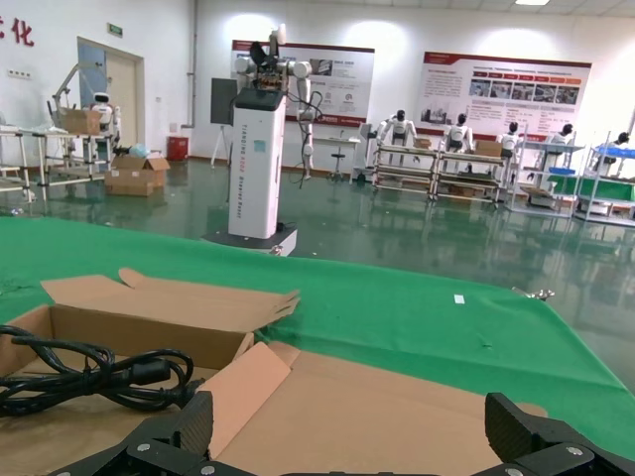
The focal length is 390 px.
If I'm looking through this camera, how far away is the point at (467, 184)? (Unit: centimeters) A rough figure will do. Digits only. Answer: 590
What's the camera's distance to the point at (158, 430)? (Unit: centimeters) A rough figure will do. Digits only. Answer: 12
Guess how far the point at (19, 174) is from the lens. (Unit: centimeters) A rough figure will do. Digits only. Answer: 450
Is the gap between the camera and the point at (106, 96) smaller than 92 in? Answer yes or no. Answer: no
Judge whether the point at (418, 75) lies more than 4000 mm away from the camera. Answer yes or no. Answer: yes
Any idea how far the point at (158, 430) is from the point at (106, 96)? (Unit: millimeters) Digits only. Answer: 6239
